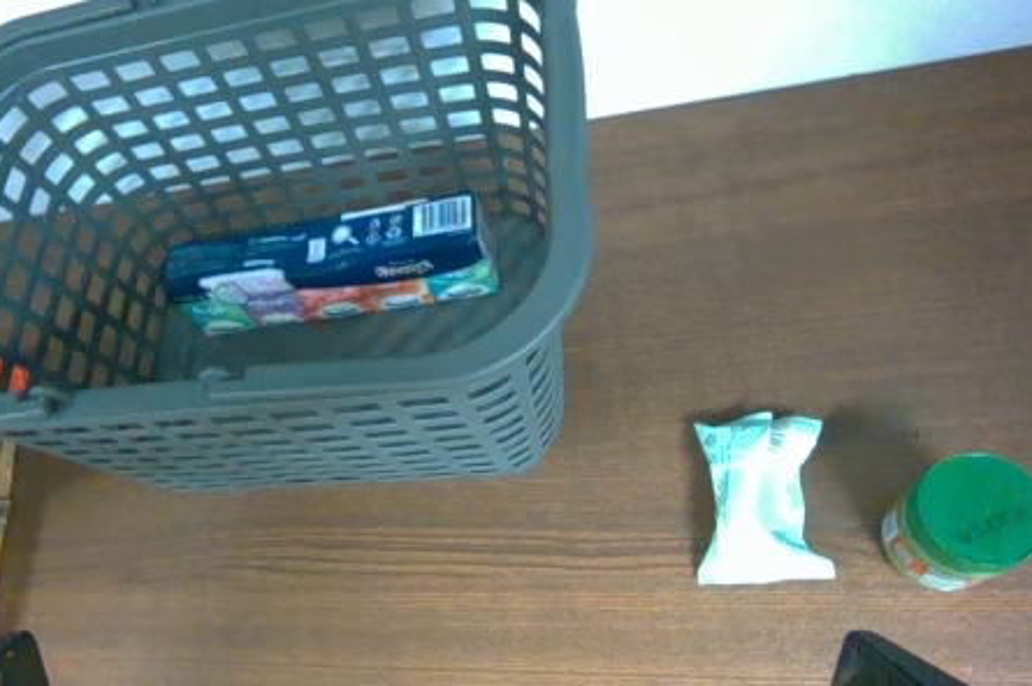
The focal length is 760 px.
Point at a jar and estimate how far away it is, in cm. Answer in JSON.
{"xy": [965, 527], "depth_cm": 41.8}
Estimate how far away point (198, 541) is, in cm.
63.5
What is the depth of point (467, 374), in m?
0.316
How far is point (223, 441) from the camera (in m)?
0.452
